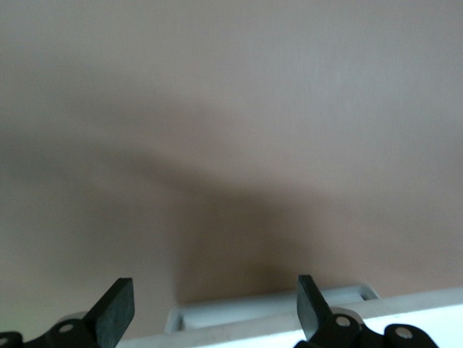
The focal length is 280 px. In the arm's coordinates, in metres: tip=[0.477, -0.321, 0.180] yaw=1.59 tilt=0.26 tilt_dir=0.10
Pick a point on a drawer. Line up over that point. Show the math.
Drawer: at (275, 304)
Spot straight below the gripper: (221, 175)
Gap right in the picture ~ 0.067 m
Gap up in the picture ~ -0.185 m
Picture right, in the arm's axes = (cos(yaw), sin(yaw)) = (cos(1.59), sin(1.59)) = (-0.019, 1.000)
Picture up, in the arm's axes = (-sin(yaw), cos(yaw)) = (-1.000, -0.019)
Move = gap right * picture right + gap up * picture up = 0.067 * (-0.019, 1.000) + (-0.185) * (-1.000, -0.019) = (0.184, 0.071) m
New position = tip + move = (0.477, -0.321) + (0.184, 0.071) = (0.661, -0.250) m
Length of the move = sqrt(0.184**2 + 0.071**2) = 0.197 m
Lined up already (within 0.02 m)? 0.197 >= 0.02, so no
